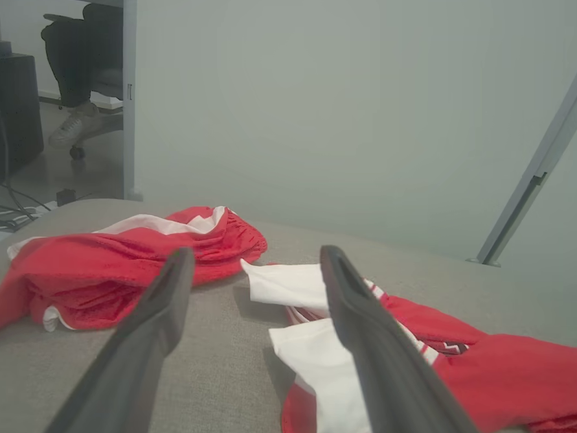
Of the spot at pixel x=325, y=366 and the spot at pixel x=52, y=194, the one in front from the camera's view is the spot at pixel x=325, y=366.
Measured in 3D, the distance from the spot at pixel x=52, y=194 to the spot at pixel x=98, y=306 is 1367 mm.
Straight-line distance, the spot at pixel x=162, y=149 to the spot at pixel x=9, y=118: 969 mm.
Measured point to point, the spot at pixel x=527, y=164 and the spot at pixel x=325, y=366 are 827 mm apart.
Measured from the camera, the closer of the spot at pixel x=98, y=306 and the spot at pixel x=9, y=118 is the spot at pixel x=98, y=306.
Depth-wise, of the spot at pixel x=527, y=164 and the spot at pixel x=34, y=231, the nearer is the spot at pixel x=34, y=231.
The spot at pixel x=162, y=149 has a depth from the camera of 788 mm.
